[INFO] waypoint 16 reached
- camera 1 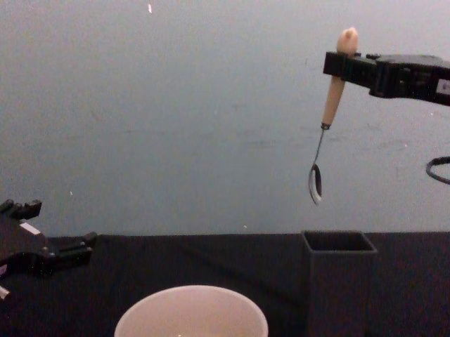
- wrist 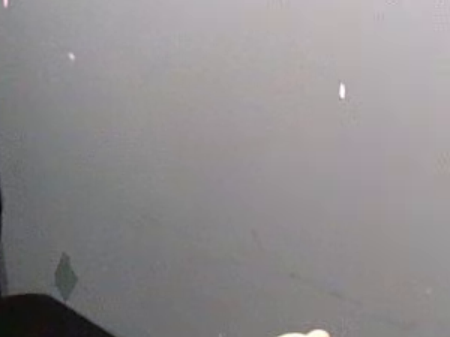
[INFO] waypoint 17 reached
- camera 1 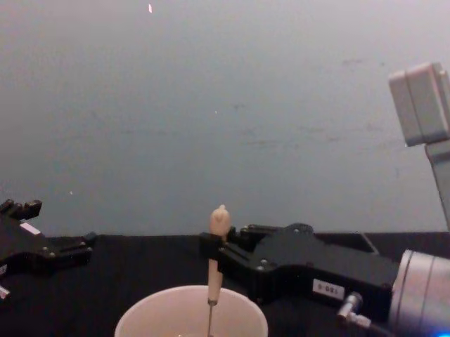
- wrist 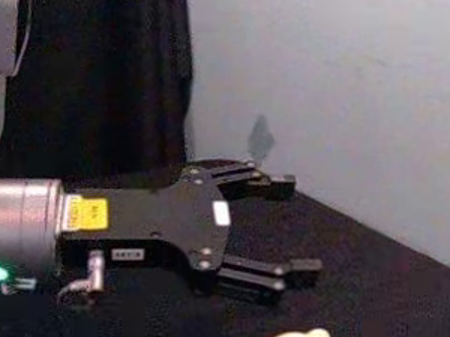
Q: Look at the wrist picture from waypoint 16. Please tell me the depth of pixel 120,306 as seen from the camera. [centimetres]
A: 80.5
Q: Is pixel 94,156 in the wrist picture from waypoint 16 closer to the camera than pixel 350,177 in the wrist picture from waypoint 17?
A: No
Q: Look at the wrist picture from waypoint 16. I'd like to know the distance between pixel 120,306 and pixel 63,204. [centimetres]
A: 18.0
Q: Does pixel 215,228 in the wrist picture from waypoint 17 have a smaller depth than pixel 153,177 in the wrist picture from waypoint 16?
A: Yes
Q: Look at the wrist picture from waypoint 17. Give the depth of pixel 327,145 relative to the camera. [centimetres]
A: 71.4
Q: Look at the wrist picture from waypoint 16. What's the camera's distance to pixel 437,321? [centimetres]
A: 46.0
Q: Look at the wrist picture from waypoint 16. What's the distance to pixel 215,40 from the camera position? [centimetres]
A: 60.0
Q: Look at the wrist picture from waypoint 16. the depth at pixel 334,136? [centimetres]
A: 51.1
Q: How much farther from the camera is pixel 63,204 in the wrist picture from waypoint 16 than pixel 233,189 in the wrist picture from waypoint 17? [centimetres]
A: 48.6
